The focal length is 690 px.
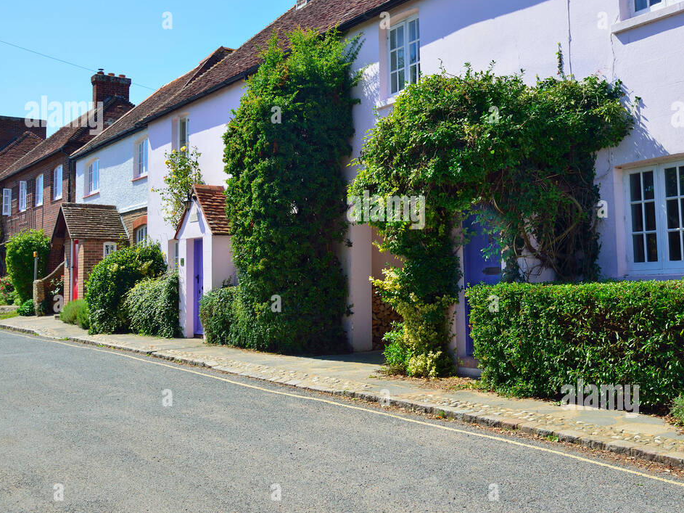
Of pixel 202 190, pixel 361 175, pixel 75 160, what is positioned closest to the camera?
pixel 361 175

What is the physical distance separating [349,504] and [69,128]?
37390mm

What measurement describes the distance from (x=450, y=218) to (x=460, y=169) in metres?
1.86

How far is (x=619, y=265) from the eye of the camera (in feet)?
28.6

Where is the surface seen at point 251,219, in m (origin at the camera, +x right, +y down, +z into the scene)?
(-1.80, -0.74, 13.83)

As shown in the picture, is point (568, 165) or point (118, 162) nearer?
point (568, 165)

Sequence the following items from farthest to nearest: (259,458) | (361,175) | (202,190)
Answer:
1. (202,190)
2. (361,175)
3. (259,458)

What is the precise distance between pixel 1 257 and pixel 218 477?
38.7 metres

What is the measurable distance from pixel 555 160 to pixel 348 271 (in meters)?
5.93

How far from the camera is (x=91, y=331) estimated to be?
19349mm

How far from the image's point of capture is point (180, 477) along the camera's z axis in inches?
218

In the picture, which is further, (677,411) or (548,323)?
(548,323)

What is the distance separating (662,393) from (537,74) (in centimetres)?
502

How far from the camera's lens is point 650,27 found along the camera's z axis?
844 cm

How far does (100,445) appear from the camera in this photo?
21.9 ft

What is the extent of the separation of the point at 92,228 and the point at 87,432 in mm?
18302

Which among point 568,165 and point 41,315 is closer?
point 568,165

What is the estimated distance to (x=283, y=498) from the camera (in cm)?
497

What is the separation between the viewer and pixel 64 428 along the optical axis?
7445mm

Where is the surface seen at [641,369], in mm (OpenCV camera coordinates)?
(3218, 1218, 7216)

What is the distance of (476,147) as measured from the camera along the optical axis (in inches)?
349

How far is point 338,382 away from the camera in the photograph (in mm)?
10335

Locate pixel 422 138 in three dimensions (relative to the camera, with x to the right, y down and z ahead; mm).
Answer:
(1101, -1605, 9302)
